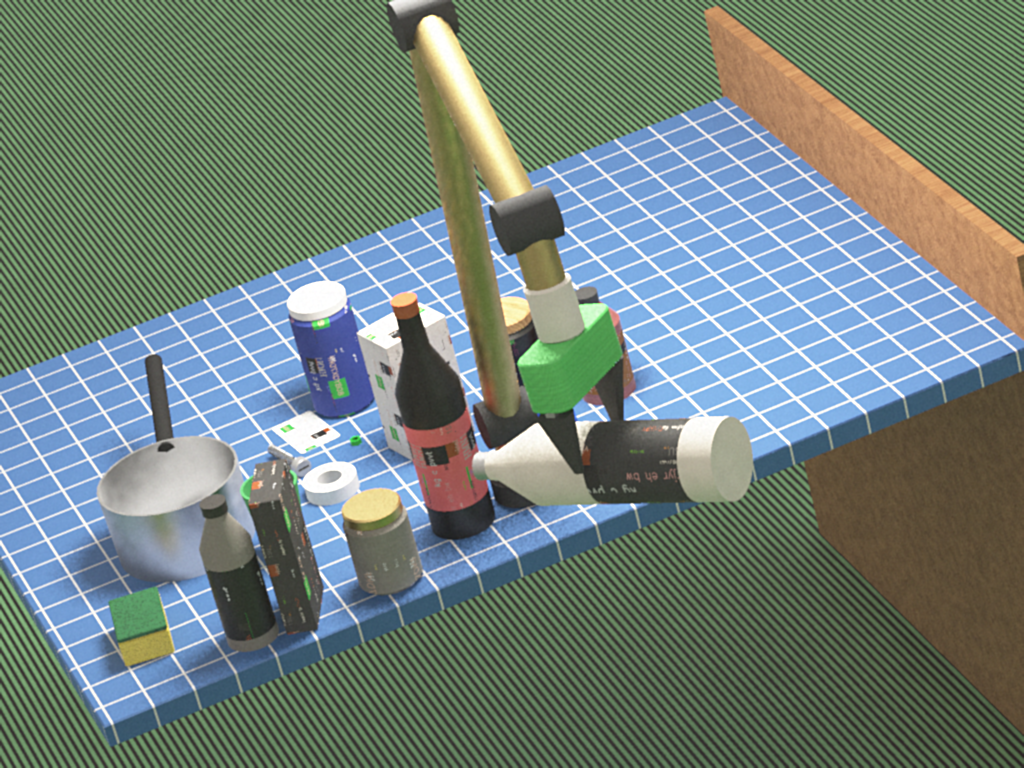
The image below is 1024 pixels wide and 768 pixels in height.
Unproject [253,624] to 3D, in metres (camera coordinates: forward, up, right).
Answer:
(4.708, -0.270, -0.290)

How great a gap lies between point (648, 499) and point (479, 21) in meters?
3.502

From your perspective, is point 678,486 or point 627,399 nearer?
point 678,486

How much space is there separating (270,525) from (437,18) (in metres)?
0.614

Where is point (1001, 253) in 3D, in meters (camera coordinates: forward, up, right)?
(4.891, 0.152, 0.570)

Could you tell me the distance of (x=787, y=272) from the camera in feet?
17.057

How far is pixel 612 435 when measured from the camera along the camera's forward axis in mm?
4372

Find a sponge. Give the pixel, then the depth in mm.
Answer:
[141,626], 4746 mm

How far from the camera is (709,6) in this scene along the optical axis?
760.5cm

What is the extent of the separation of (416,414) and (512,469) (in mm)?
337

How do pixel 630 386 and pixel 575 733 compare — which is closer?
pixel 630 386

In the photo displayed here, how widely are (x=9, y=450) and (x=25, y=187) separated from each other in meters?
2.394

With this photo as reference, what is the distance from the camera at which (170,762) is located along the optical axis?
5.877 metres

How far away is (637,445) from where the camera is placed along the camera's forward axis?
14.263 ft

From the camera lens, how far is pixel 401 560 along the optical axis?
4739mm

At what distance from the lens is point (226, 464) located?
496.9 cm

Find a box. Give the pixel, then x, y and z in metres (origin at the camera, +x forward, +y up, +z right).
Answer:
(286, 546), at (4.675, -0.181, -0.251)

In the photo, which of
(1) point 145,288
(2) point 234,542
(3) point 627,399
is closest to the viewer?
(2) point 234,542

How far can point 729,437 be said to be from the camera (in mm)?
4330
